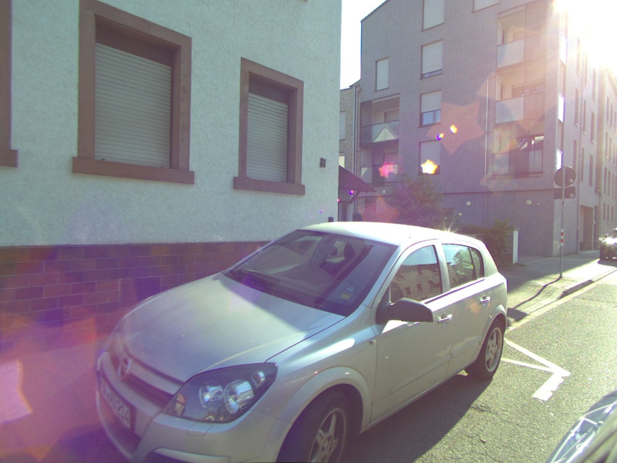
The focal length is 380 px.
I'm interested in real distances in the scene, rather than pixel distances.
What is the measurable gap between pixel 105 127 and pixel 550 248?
69.6 feet

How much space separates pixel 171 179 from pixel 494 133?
20.8 m

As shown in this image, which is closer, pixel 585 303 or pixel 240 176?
pixel 240 176

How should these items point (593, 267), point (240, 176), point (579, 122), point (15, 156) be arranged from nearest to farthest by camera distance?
point (15, 156), point (240, 176), point (593, 267), point (579, 122)

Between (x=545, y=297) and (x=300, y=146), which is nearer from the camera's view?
(x=300, y=146)

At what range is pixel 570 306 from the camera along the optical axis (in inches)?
308

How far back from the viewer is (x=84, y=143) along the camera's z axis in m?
3.99

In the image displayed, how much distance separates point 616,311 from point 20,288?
933cm

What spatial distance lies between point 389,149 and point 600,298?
2029 centimetres

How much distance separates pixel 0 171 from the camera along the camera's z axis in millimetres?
3501

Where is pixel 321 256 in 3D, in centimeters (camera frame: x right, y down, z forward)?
(13, 26, 415)

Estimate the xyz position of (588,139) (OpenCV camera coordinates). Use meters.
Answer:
(17.76, -5.63, 25.52)

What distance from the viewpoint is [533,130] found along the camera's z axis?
71.9 ft

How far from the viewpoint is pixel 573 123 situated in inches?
866

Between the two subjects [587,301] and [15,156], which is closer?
[15,156]

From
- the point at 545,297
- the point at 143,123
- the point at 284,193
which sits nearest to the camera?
the point at 143,123

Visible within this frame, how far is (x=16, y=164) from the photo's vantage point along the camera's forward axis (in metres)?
3.58

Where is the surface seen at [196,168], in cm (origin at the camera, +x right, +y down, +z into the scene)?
(-151, -81, 506)

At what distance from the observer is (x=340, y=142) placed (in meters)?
7.22

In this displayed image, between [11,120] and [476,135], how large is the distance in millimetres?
22453

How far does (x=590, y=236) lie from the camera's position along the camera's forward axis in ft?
96.4

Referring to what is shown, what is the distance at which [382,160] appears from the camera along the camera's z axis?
28.3 meters

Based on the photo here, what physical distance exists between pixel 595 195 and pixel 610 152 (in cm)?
833
